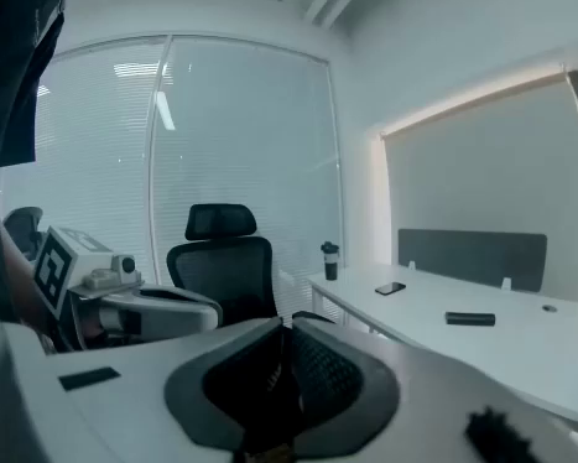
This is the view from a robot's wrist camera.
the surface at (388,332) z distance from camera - 53 centimeters
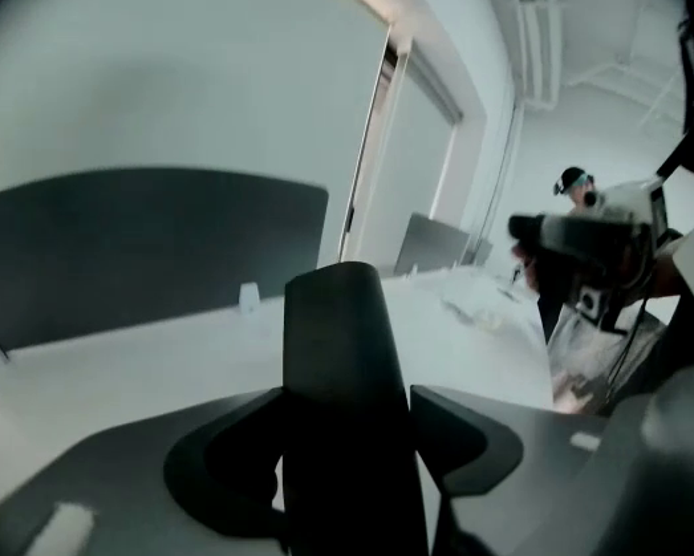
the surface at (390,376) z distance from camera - 10 centimeters
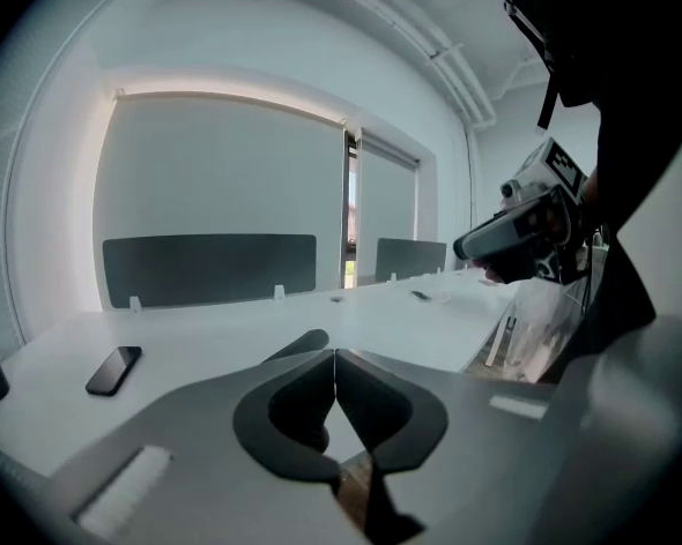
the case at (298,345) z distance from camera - 33 centimeters
